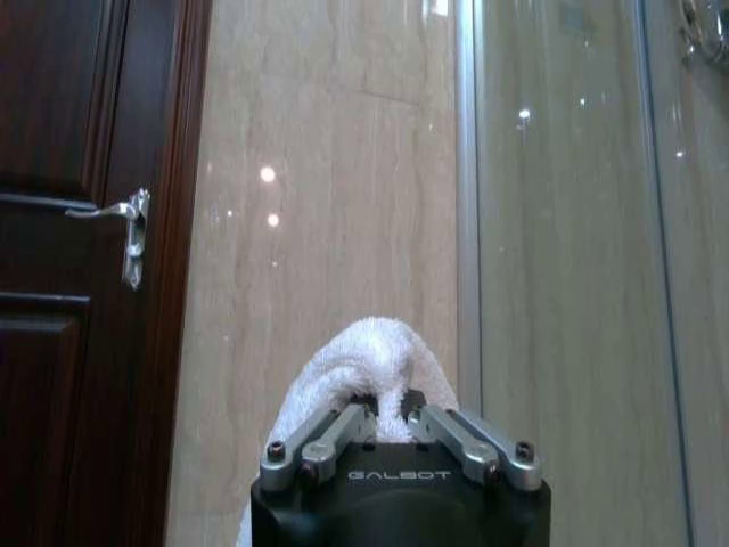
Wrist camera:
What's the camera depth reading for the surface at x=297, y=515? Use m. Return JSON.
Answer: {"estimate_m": 0.110}
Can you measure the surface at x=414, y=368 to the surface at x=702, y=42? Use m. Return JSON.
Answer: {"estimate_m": 0.396}
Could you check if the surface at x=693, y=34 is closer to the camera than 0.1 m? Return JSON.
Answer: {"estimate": false}
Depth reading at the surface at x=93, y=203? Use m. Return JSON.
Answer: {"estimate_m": 0.700}
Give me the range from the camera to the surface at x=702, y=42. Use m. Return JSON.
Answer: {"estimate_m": 0.359}
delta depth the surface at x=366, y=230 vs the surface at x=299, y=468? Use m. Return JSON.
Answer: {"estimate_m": 0.588}
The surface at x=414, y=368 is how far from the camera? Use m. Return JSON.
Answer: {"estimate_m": 0.204}
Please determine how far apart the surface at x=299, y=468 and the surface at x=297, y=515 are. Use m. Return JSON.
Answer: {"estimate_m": 0.021}
